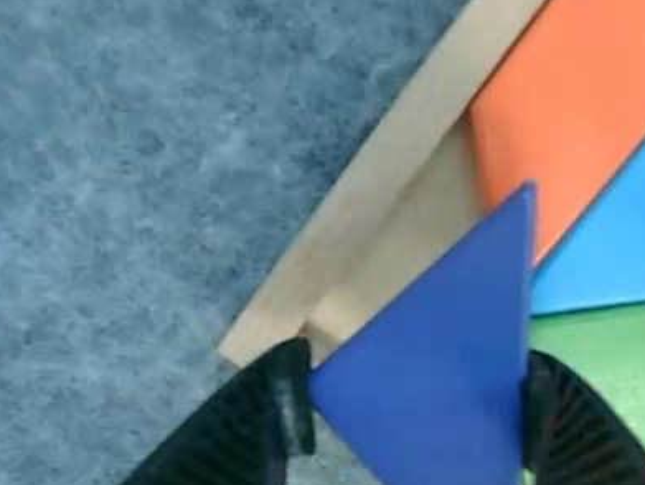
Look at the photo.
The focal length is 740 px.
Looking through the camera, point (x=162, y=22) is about 12.8 cm away.
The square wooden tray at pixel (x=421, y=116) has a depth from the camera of 11.8 cm.
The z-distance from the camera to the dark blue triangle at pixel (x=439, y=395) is 11.0 cm.
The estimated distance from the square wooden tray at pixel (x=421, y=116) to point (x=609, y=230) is 3.6 cm.
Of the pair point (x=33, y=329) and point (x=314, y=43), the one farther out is point (x=33, y=329).
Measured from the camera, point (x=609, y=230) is 11.8 cm away.
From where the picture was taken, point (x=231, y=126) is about 13.2 cm away.
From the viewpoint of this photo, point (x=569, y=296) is 12.2 cm away.
